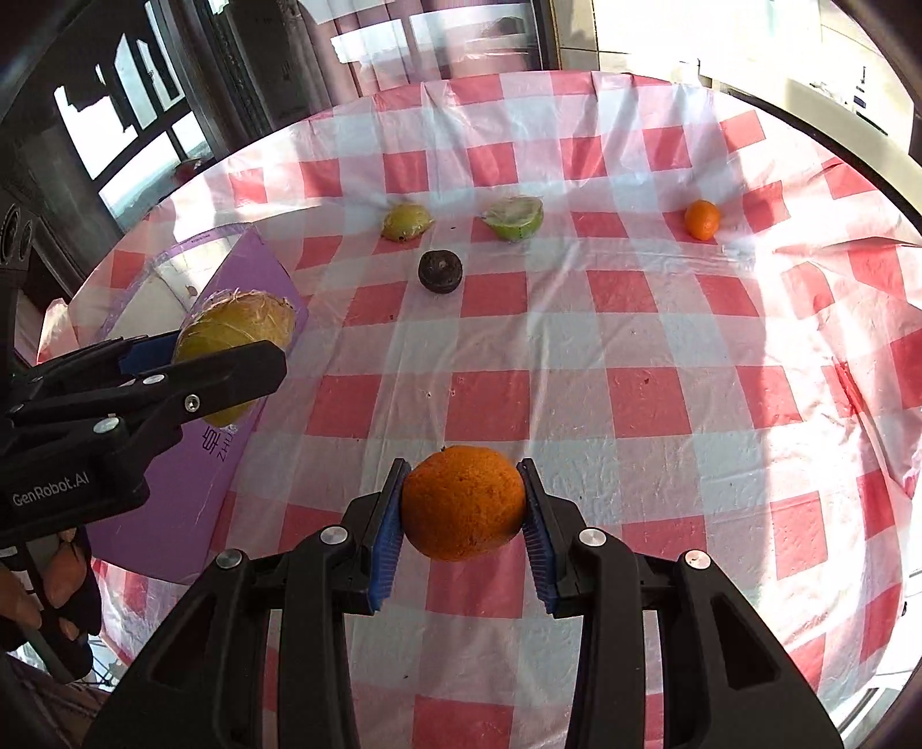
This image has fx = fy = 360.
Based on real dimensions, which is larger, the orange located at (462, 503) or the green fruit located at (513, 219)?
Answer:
the green fruit
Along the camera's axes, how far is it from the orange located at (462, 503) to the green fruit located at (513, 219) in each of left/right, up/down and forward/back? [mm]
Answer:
49 mm right, 189 mm up, 226 mm forward
